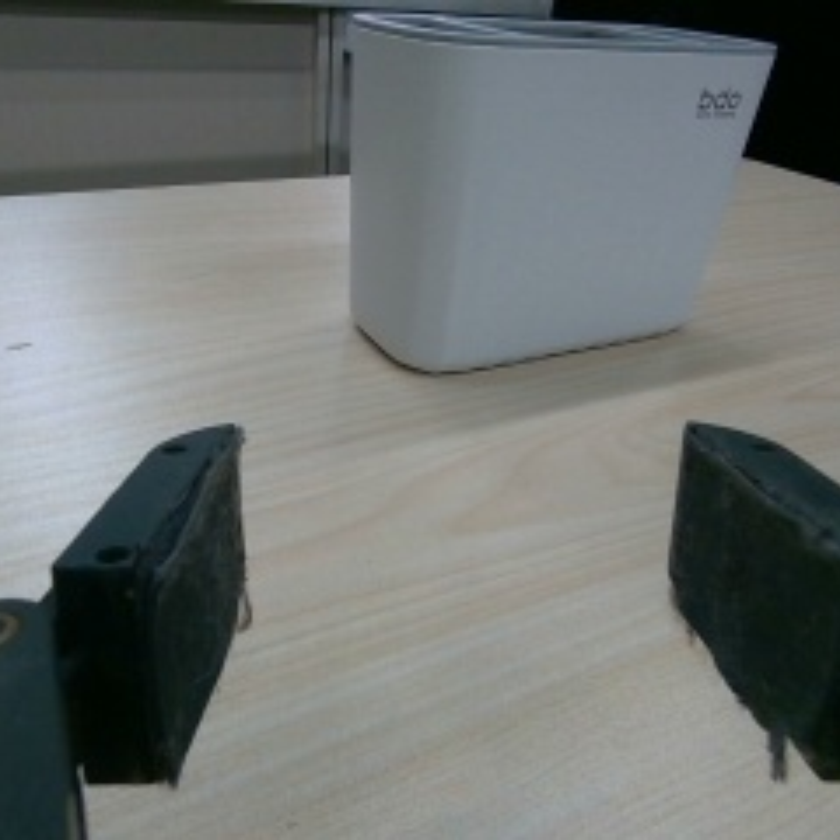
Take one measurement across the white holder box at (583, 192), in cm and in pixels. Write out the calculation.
Real size ≈ 14.3 cm
Edges: (351, 192), (729, 192)
Size in pixels = 729 - 351 = 378 px
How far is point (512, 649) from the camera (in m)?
0.167
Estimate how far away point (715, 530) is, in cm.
9.0
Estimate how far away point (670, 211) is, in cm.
27.9
